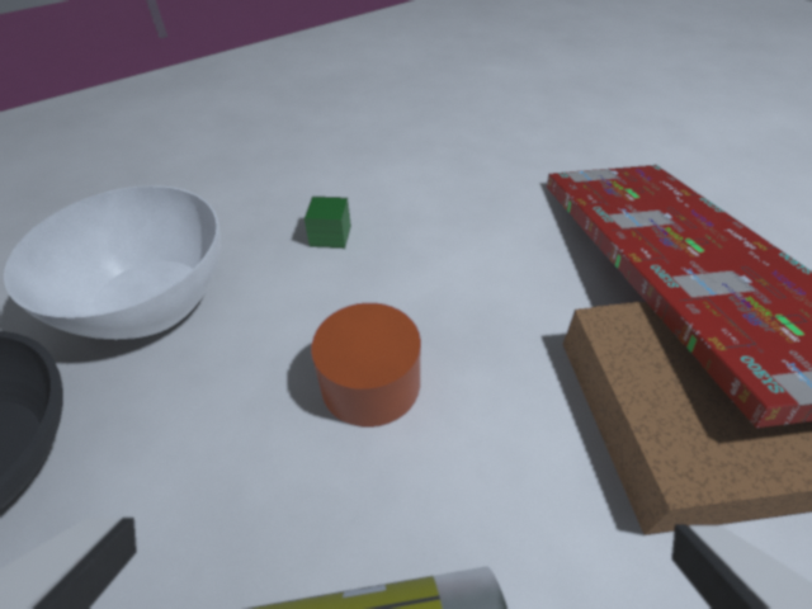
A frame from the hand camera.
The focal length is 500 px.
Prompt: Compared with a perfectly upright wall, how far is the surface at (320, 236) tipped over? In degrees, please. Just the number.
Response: 0

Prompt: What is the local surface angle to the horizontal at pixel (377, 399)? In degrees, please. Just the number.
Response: 90

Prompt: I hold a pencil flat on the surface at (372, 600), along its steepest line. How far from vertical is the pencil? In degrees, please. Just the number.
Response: 43

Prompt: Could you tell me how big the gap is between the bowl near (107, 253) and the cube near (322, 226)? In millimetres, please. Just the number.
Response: 43

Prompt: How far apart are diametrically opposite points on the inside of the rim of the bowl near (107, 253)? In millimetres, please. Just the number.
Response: 84

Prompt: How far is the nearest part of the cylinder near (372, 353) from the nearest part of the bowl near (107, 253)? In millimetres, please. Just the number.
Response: 57

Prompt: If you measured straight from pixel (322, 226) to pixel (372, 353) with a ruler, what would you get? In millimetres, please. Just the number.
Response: 98

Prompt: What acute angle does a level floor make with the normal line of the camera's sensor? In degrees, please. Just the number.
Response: 47

